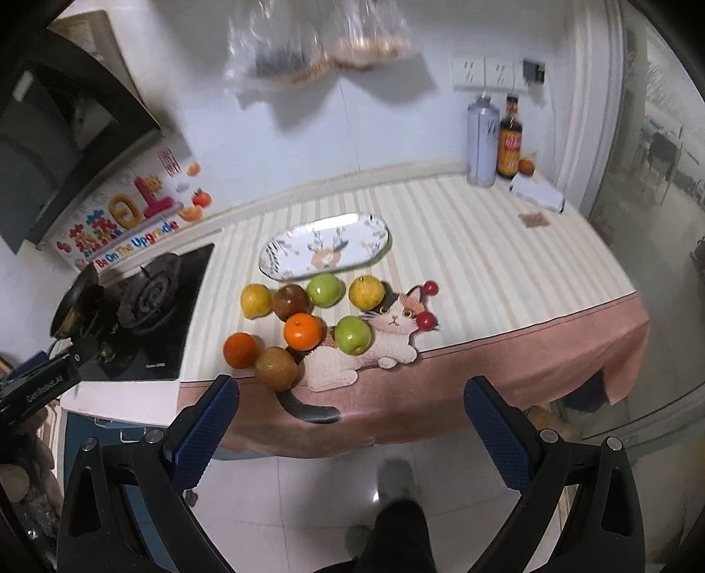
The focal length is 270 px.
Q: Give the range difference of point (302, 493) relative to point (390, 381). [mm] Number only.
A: 537
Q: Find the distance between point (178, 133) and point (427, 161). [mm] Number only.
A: 653
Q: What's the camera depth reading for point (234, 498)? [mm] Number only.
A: 927
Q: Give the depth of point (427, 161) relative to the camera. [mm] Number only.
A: 643
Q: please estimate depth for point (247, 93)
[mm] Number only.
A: 444
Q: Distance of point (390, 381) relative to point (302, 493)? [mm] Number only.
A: 917
